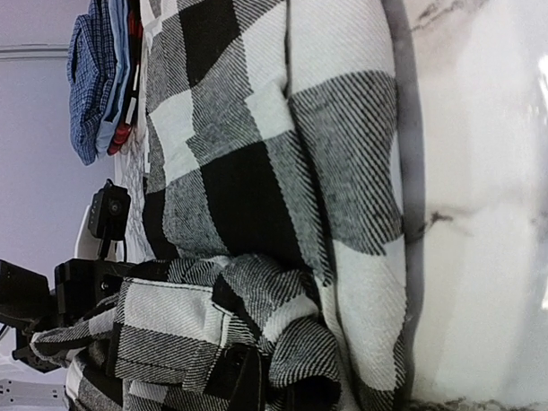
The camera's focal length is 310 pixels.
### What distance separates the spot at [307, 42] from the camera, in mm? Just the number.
69

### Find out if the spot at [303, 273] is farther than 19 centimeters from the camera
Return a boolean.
false

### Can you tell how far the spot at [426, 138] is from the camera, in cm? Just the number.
6.3

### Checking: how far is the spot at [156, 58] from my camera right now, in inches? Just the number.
5.4

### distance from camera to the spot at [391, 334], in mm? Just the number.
64

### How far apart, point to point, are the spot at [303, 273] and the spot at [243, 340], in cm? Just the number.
3.1

